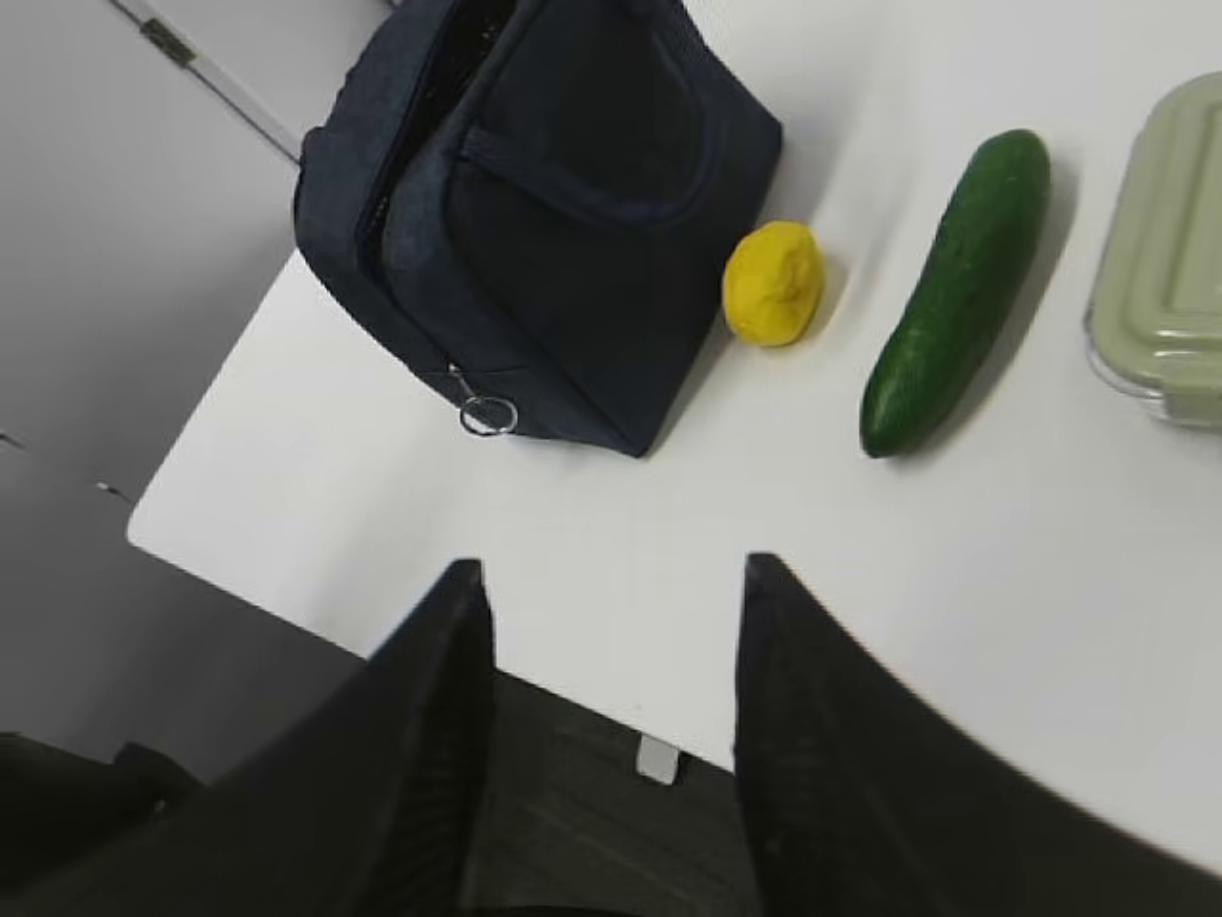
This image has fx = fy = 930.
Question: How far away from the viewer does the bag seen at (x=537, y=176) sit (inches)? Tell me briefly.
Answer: Somewhere near 15.9 inches.

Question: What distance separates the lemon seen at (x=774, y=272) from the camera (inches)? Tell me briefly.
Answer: The camera is 18.2 inches from the lemon seen at (x=774, y=272).

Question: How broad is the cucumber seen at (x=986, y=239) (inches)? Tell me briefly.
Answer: 1.6 inches

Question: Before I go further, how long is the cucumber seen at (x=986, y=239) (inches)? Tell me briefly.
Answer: Probably 6.3 inches.

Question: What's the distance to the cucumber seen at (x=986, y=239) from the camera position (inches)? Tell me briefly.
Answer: Close to 15.8 inches.

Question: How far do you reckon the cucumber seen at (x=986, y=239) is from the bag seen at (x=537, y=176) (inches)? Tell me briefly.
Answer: That's roughly 7.6 inches.

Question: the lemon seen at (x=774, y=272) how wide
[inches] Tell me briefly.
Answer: Looks like 2.0 inches.

